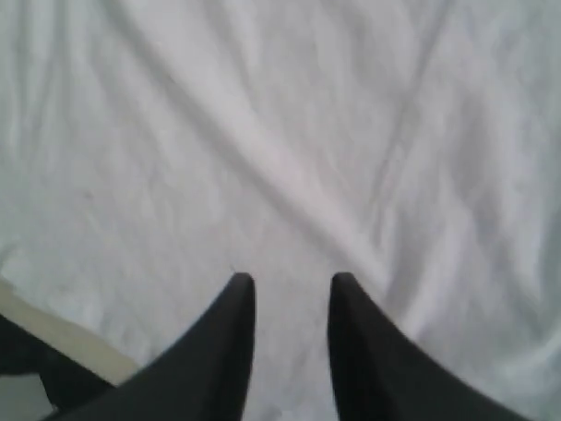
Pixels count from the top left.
1. Based on the wrist camera, what up or down move of the end effector aligns it with the white cloth near (290, 134)?
up by 0.011 metres
2. How far forward, along the gripper's axis, is the white cloth near (290, 134) from the tips of the jaws?
~0.140 metres
